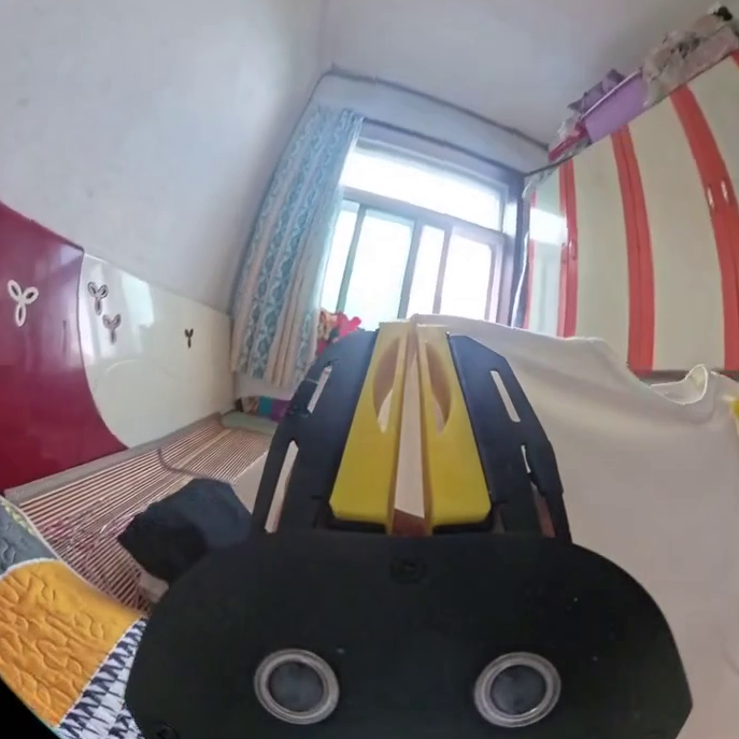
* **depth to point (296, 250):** 2.29 m
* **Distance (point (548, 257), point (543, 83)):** 1.74 m
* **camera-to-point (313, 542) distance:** 0.06 m
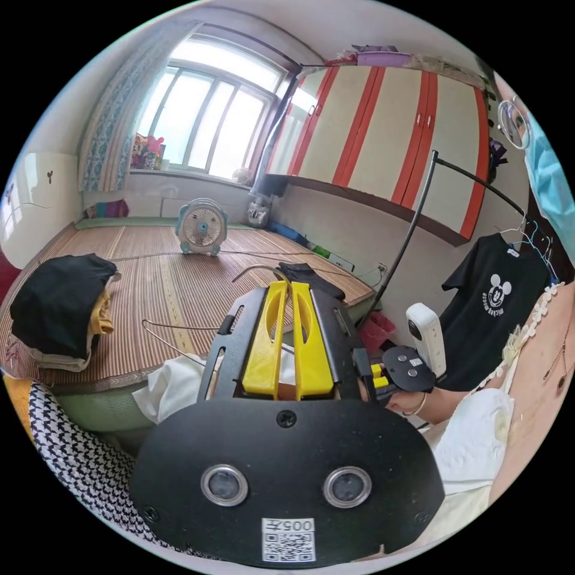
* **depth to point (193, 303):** 0.63 m
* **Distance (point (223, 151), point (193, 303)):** 2.46 m
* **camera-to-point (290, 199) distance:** 2.27 m
